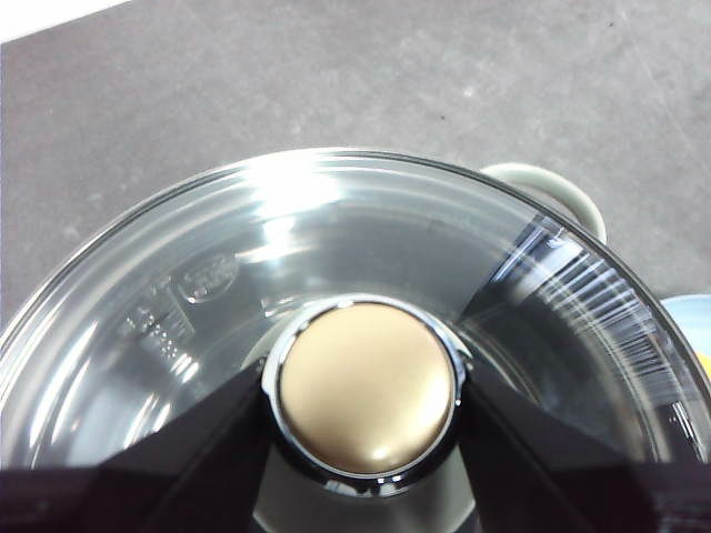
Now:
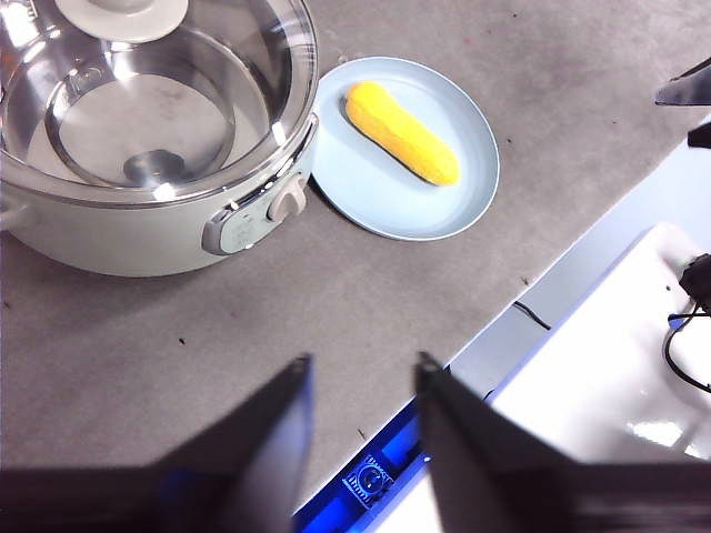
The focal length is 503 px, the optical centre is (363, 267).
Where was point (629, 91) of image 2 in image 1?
out of view
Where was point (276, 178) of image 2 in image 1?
out of view
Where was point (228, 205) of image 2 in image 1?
out of view
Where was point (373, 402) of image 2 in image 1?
out of view
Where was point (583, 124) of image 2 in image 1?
out of view
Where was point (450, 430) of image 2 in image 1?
on the gripper
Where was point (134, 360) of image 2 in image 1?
out of view
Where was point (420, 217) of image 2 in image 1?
out of view
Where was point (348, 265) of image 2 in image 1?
out of view
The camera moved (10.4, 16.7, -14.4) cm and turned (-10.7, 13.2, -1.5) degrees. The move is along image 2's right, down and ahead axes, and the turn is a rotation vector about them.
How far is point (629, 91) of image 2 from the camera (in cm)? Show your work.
In image 1: out of view, so can't triangulate
Depth ≈ 61.6 cm
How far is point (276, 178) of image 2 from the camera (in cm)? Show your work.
In image 1: out of view, so can't triangulate
Depth ≈ 32.6 cm
